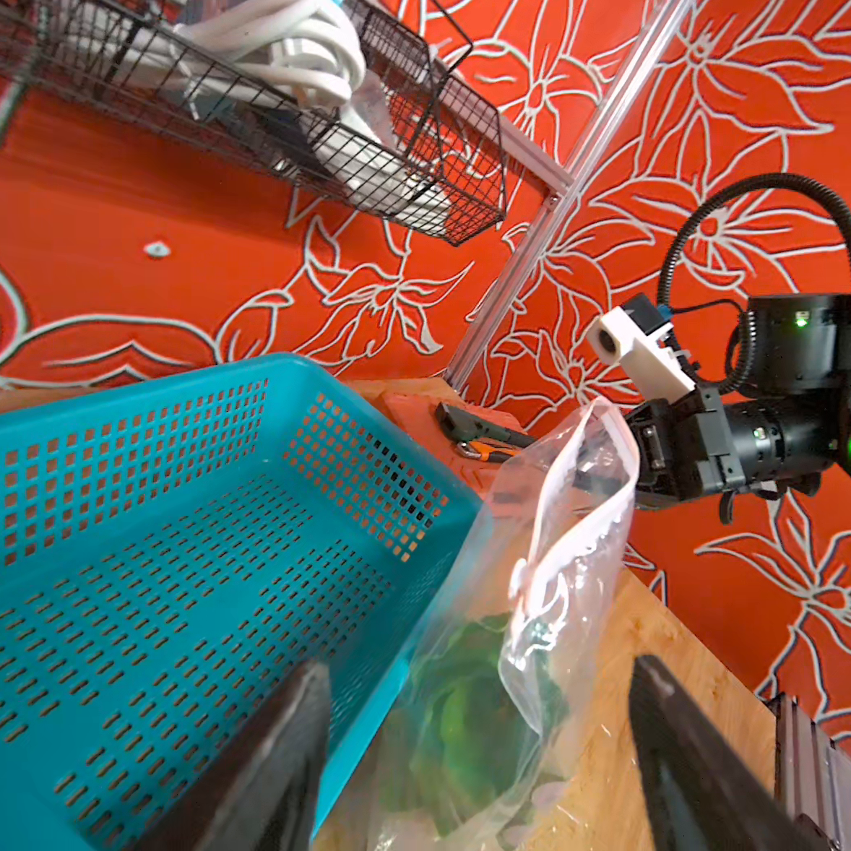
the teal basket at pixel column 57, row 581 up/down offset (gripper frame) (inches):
down 6.0
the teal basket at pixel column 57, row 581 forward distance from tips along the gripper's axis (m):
0.171
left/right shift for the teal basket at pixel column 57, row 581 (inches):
left 10.8
